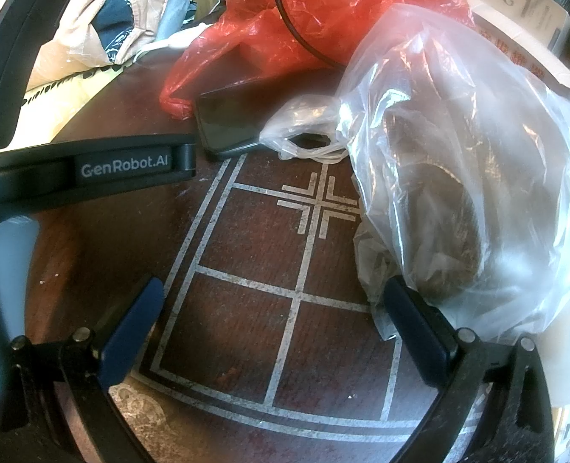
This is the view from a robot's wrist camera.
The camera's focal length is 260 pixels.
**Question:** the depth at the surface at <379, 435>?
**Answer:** 3 inches

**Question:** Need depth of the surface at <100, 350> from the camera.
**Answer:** 2 inches

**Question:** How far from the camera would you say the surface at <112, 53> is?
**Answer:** 2 inches

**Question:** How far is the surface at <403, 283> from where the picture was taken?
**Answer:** 4 inches

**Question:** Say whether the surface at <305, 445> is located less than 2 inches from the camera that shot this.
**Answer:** no

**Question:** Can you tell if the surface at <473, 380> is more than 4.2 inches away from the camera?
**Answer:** no

